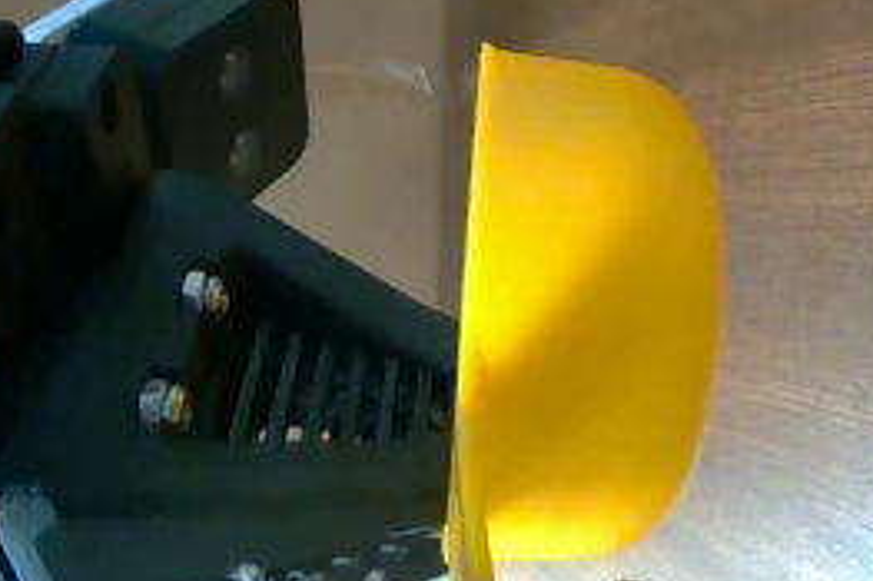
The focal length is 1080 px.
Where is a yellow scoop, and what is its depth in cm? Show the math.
Pixel: (599, 247)
Opposite edges: (459, 437), (694, 454)
Size in pixels = sqrt((694 - 459)^2 + (454 - 437)^2) = 236 px
Physical size: about 2.6 cm
Distance = focal length * physical size / size in pixels = 1080 * 2.6 / 236 = 11.9 cm
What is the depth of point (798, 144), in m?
0.37
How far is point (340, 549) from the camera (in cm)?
13.8
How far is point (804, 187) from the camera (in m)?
0.36
